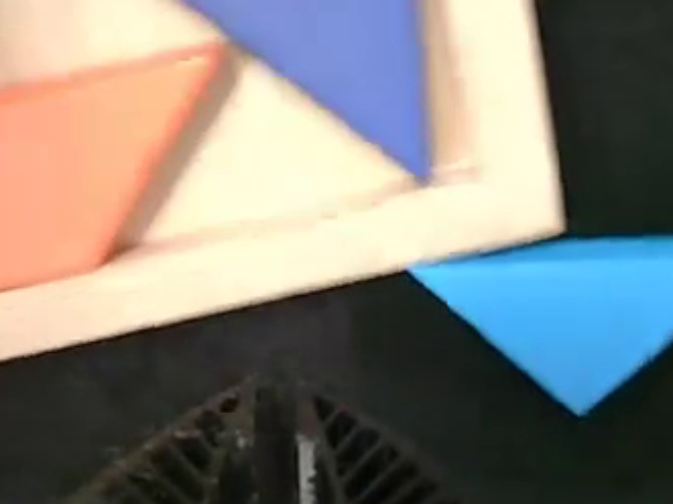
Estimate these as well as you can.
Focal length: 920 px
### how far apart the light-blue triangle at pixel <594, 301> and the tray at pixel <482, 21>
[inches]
1.6

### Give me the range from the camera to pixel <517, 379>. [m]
0.140

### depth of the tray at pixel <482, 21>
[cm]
11.7

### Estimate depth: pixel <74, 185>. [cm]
12.5

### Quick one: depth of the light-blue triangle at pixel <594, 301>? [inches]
5.0

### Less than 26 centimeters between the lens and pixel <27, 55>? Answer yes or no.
yes

